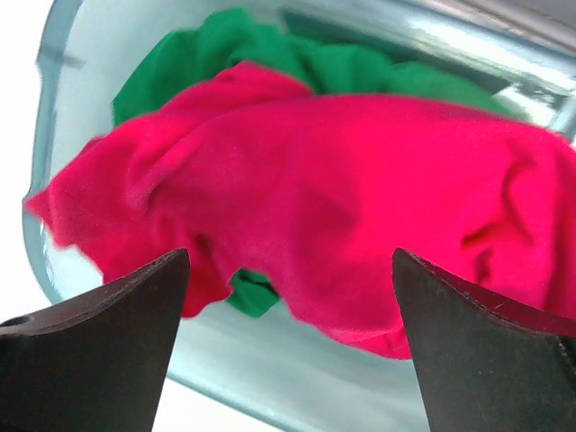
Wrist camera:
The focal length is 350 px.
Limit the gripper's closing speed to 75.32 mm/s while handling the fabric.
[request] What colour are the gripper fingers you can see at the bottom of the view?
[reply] Black
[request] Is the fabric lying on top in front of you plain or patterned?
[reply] Plain, with folds and wrinkles
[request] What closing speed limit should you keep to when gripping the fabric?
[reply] 75.32 mm/s
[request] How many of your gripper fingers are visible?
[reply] Two gripper fingers are visible.
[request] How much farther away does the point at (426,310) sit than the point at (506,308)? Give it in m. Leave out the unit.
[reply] 0.029
